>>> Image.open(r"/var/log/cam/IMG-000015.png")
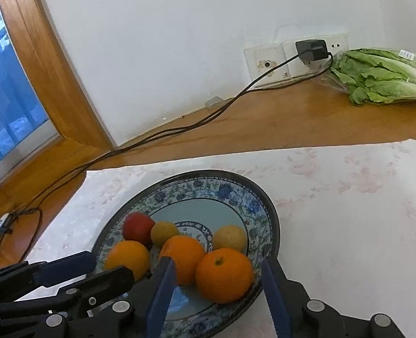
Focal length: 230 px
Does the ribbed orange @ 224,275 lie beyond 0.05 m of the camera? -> yes
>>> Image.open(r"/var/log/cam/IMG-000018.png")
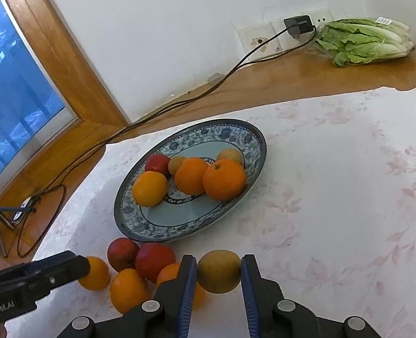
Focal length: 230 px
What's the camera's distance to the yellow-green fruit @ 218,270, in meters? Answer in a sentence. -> By my estimate, the yellow-green fruit @ 218,270 is 0.114 m from the camera.
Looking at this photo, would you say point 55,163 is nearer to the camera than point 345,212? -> no
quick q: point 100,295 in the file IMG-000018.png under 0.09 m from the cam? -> no
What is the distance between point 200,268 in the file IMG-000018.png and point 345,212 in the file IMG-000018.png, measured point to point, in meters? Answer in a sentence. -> The 3D distance between point 200,268 in the file IMG-000018.png and point 345,212 in the file IMG-000018.png comes to 0.109 m.
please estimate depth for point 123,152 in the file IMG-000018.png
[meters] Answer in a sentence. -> Point 123,152 in the file IMG-000018.png lies at roughly 0.417 m from the camera.
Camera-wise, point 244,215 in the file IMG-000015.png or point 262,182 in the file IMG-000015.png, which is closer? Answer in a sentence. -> Of point 244,215 in the file IMG-000015.png and point 262,182 in the file IMG-000015.png, nearest the camera position is point 244,215 in the file IMG-000015.png.
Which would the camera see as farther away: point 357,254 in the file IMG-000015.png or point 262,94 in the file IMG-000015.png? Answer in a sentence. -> Of the two, point 357,254 in the file IMG-000015.png and point 262,94 in the file IMG-000015.png, the farther is point 262,94 in the file IMG-000015.png.
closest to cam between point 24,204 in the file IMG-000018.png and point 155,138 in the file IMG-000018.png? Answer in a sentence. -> Of point 24,204 in the file IMG-000018.png and point 155,138 in the file IMG-000018.png, the lower depth value goes to point 155,138 in the file IMG-000018.png.
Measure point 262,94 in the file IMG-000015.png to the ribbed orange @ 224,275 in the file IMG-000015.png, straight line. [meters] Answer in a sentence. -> As the crow flies, point 262,94 in the file IMG-000015.png to the ribbed orange @ 224,275 in the file IMG-000015.png is 0.398 m.
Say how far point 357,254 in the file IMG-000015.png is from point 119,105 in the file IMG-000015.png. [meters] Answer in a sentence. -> Point 357,254 in the file IMG-000015.png and point 119,105 in the file IMG-000015.png sit about 0.477 m from each other.
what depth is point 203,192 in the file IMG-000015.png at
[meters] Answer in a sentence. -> The image puts point 203,192 in the file IMG-000015.png at a depth of 0.231 m.
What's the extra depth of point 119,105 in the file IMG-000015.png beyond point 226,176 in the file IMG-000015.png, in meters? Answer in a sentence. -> Relative to point 226,176 in the file IMG-000015.png, point 119,105 in the file IMG-000015.png is further back by 0.232 m.
